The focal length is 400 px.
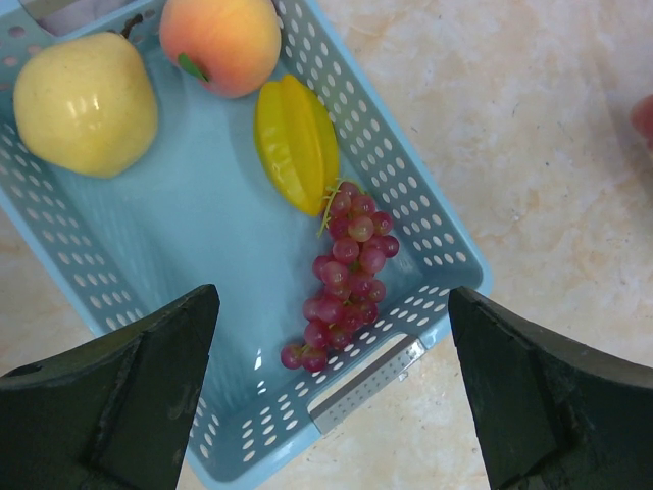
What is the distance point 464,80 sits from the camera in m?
0.357

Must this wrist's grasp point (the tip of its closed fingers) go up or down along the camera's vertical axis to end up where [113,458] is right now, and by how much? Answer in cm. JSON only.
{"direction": "down", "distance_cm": 2.5}

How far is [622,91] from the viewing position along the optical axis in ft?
1.278

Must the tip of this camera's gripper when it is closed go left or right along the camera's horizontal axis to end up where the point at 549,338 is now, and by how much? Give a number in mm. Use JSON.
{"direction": "right", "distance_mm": 51}

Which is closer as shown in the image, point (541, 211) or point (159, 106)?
point (159, 106)

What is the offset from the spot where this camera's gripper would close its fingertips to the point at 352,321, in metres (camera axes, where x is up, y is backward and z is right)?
(-0.033, -0.127, 0.013)

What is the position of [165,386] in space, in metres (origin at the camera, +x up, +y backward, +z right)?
(-0.038, -0.106, -0.044)

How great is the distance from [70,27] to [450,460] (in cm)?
41.6

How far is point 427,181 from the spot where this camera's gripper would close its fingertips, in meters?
0.133

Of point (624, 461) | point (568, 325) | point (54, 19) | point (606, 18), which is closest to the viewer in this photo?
point (624, 461)

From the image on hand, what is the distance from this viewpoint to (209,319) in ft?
0.464

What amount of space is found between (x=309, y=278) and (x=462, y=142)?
18.1cm

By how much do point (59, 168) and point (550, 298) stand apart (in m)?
0.410

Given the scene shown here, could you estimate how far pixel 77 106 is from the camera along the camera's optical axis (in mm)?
225

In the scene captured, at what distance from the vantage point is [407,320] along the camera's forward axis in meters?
0.271

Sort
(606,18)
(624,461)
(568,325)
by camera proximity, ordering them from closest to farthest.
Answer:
(624,461), (568,325), (606,18)

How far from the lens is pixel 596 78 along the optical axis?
1.262 feet

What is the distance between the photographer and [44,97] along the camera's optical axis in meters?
0.221

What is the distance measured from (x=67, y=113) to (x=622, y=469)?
27.7cm

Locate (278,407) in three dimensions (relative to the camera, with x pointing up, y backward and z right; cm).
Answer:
(-10.9, -26.6, -3.6)

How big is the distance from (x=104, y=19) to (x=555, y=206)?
0.384 meters

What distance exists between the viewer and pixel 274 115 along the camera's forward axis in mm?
269

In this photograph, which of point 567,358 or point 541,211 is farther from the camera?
point 541,211

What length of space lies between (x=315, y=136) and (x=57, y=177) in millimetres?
186

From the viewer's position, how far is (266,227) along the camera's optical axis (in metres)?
0.309

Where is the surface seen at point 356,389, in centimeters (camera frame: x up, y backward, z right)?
(-8.3, -22.9, 1.4)

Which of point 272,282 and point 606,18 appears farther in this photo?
point 606,18
